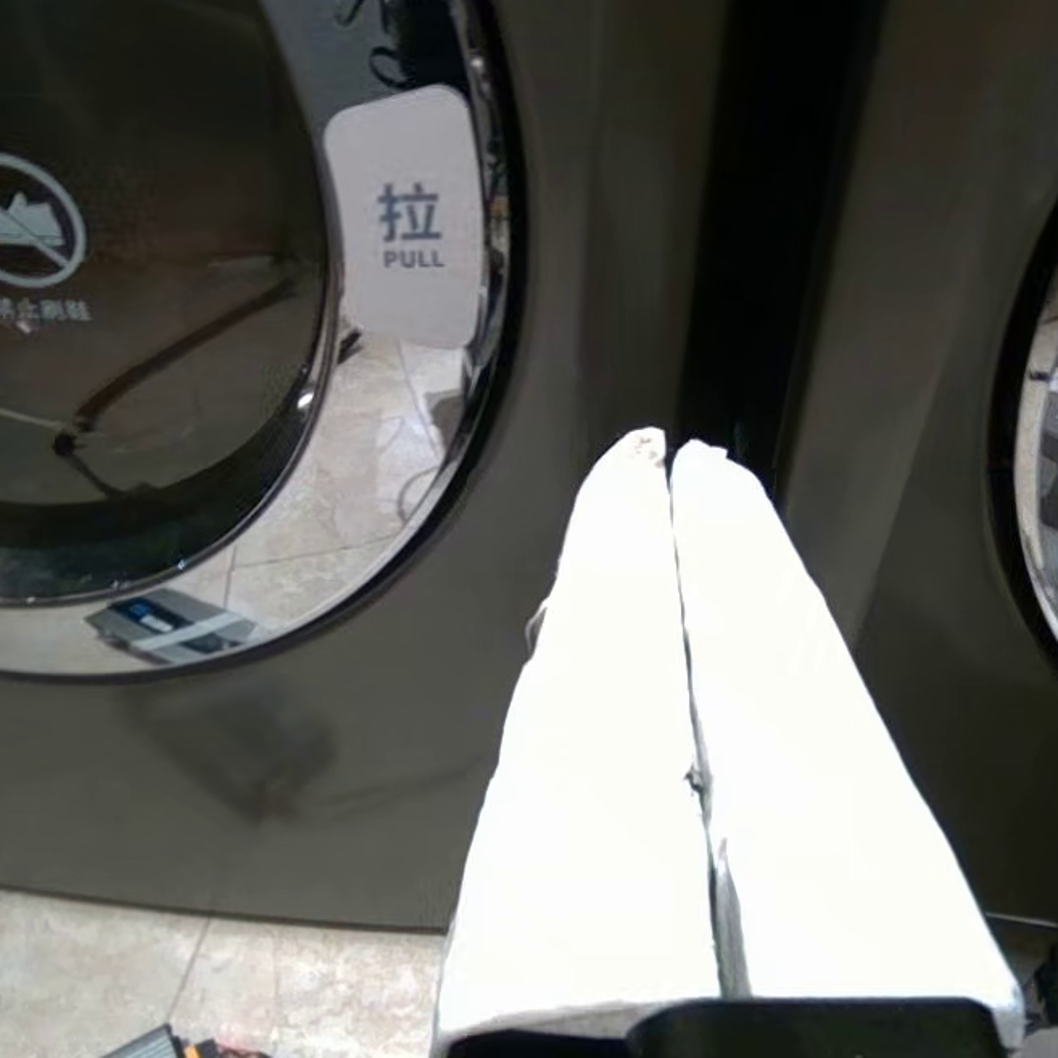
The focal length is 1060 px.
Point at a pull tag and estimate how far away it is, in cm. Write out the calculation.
Position in the image: (409, 221)
Edge pixels: (394, 95), (421, 346)
Apparent span = √((421 − 394)² + (346 − 95)²) = 252 px
Actual span ≈ 9.4 cm
Distance from the camera = focal length × actual span ÷ apparent span = 1060 × 9.4 ÷ 252 = 39.5 cm
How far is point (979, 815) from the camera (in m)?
0.58
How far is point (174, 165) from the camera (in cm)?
38.5
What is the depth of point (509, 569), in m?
0.52
